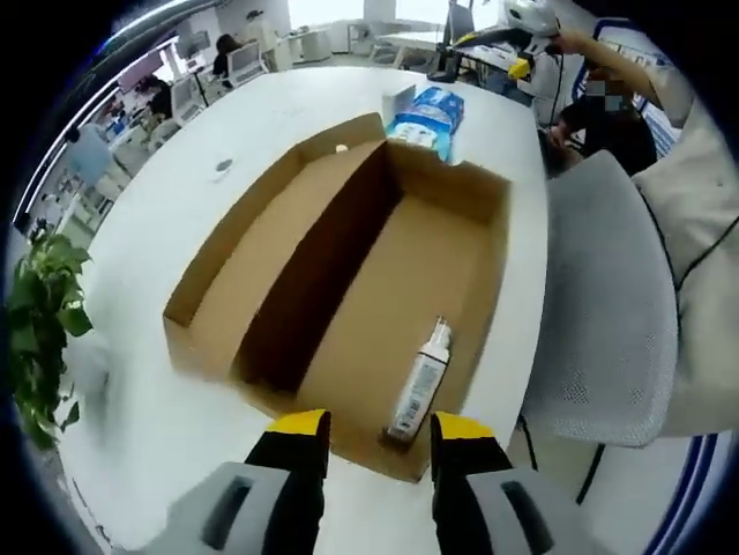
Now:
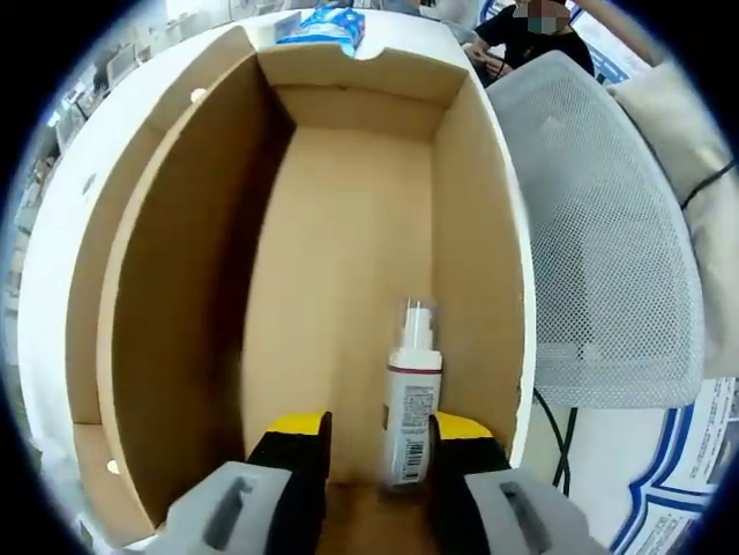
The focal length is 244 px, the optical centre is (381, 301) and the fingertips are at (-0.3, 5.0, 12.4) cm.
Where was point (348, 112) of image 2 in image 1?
[438, 194]
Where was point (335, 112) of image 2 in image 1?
[430, 192]
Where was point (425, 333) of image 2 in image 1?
[445, 339]
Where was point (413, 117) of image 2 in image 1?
[477, 207]
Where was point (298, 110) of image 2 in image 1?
[407, 183]
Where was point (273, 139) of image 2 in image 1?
[386, 199]
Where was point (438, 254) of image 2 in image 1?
[469, 298]
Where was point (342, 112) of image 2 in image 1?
[434, 193]
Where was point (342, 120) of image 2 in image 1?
[433, 198]
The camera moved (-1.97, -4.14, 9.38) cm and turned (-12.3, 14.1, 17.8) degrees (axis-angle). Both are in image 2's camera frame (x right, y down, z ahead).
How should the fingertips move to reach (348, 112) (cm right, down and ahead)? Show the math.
Same point in image 1: (438, 194)
Lens distortion: too large to triangulate
Depth by eye ≈ 15.4 cm
Right of the camera ≈ -2.7 cm
Down from the camera ≈ -15.5 cm
From the fingertips = (right, down, depth) − fingertips = (-2.7, -15.5, 15.4) − (-0.3, 5.0, 12.4) = (-2.4, -20.5, 3.0) cm
Between the fingers? no
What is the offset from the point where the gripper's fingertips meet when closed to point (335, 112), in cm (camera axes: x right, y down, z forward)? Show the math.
Same point in image 1: (430, 192)
Lens distortion: too large to triangulate
Depth by eye ≈ 15.4 cm
Right of the camera ≈ -3.8 cm
Down from the camera ≈ -15.6 cm
From the fingertips = (right, down, depth) − fingertips = (-3.8, -15.6, 15.4) − (-0.3, 5.0, 12.4) = (-3.5, -20.6, 3.0) cm
Between the fingers? no
